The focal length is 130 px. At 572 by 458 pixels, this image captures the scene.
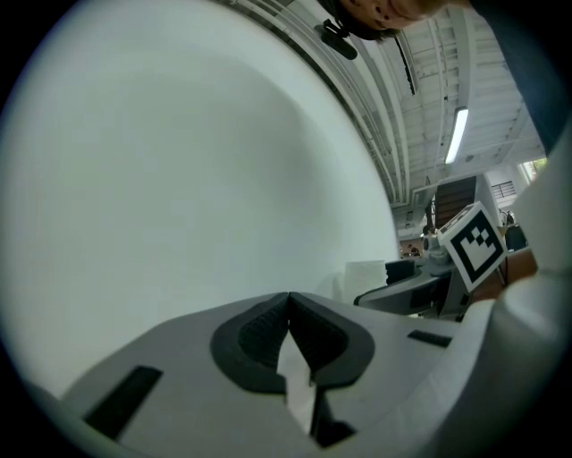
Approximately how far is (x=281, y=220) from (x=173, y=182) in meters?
0.106

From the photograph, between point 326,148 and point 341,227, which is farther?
point 326,148

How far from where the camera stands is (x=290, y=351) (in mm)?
117

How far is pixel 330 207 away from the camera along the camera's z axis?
0.241 metres

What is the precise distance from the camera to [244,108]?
0.136m

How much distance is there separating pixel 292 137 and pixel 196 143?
16.1 cm

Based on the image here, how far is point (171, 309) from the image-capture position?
6.3 cm

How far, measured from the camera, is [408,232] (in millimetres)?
4332

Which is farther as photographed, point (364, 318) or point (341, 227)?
point (341, 227)

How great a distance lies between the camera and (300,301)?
3.53 inches

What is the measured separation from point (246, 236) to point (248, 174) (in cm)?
6.2

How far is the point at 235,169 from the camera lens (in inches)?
4.60

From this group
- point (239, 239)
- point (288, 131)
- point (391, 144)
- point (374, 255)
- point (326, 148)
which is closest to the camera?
point (239, 239)

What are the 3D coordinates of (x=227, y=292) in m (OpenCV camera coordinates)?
(-0.045, 0.048, 0.092)

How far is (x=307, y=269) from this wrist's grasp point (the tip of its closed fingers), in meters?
0.056

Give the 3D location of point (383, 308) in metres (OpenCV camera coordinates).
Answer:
(0.097, 0.080, 0.106)

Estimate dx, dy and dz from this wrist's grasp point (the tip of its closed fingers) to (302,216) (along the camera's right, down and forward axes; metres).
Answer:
(0.012, -0.070, 0.066)

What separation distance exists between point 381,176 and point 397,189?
74.0cm

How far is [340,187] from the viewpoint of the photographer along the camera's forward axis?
0.311m

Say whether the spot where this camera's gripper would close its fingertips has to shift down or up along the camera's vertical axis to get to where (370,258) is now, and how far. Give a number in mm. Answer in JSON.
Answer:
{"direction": "down", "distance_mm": 46}

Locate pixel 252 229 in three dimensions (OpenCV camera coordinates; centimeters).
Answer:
(-3.1, 0.1, 11.9)

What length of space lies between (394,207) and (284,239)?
4645mm

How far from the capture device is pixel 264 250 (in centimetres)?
12.4

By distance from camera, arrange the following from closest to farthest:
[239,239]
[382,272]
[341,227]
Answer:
[239,239]
[382,272]
[341,227]

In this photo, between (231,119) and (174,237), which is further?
(231,119)

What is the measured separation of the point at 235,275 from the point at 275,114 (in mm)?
239

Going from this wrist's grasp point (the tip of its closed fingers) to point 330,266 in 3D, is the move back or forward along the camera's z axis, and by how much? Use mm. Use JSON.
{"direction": "forward", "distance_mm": 93}
